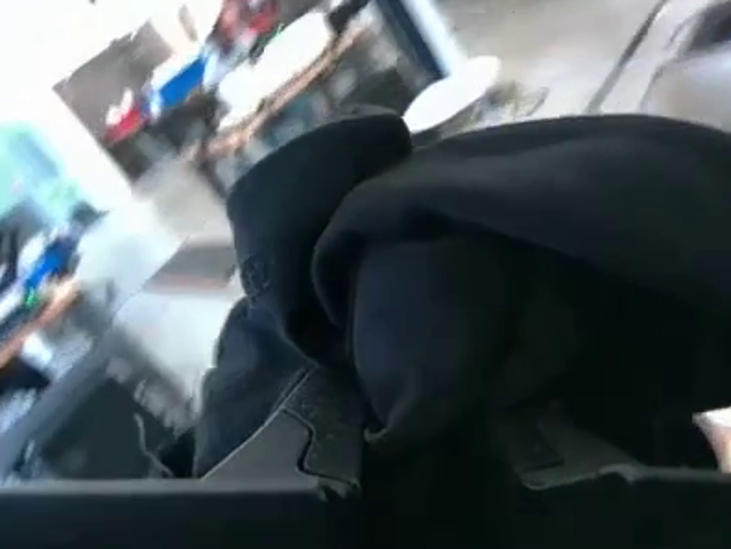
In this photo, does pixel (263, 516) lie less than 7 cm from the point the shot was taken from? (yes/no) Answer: Yes
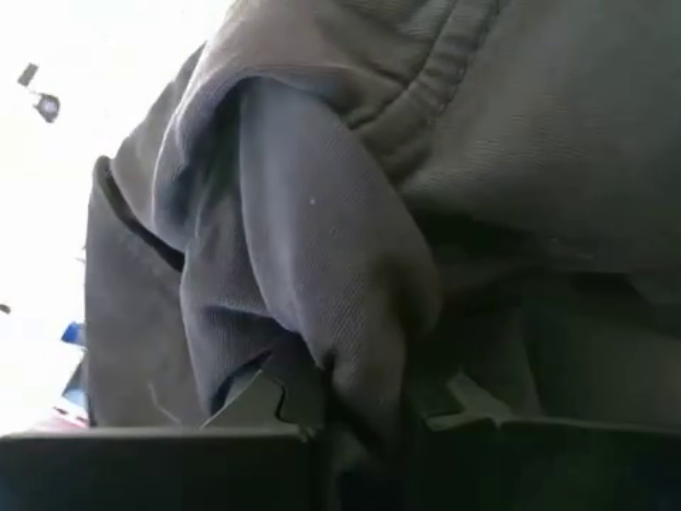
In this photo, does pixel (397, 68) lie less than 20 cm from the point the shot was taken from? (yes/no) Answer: Yes
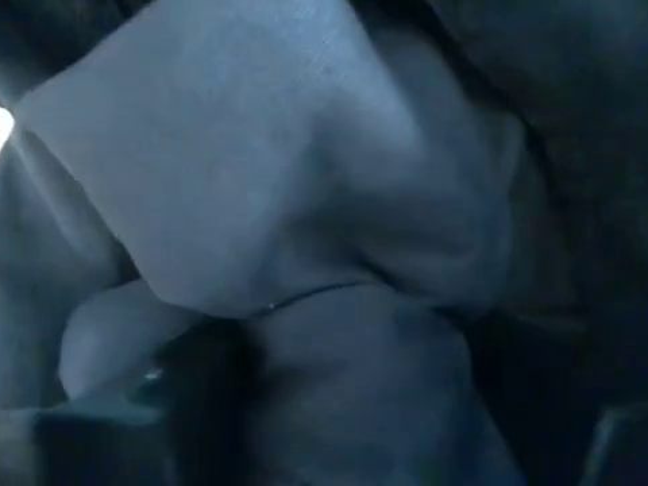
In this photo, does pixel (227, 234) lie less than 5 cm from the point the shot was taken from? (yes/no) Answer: No
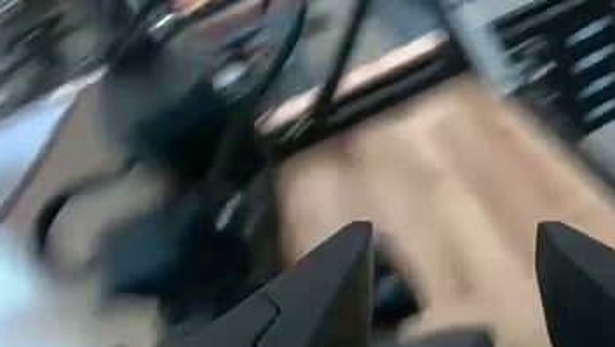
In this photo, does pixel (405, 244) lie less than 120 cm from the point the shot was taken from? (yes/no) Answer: Yes
